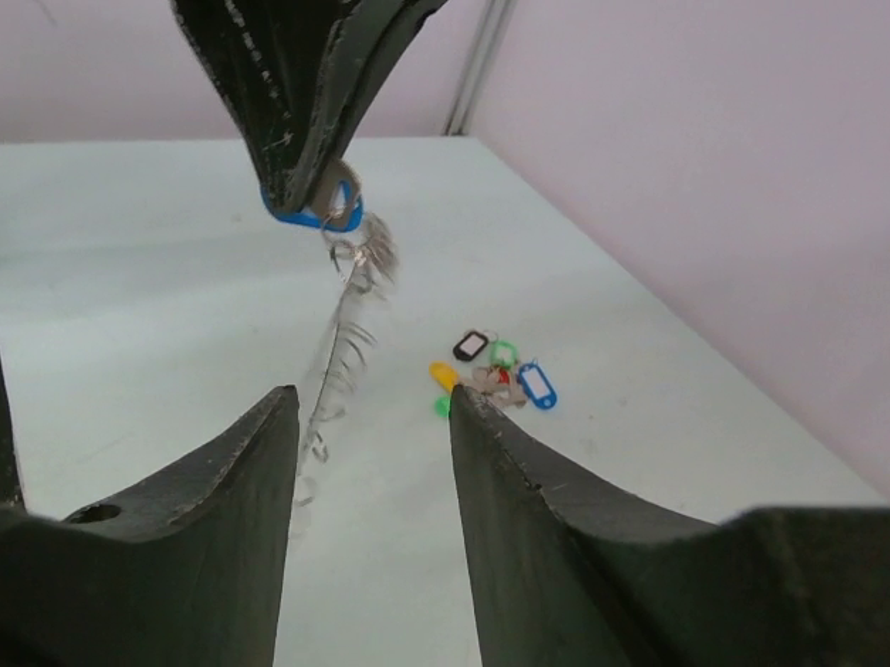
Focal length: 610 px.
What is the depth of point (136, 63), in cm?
72.5
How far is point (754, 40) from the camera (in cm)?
62.7
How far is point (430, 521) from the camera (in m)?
0.443
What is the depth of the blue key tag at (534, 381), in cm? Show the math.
Physical span ≈ 4.7 cm
Endpoints: (524, 364), (550, 408)
Span in the image = √((550 − 524)² + (408 − 364)²) = 51 px
Depth = focal length × physical span / span in the image = 610 × 4.7 / 51 = 56.2 cm
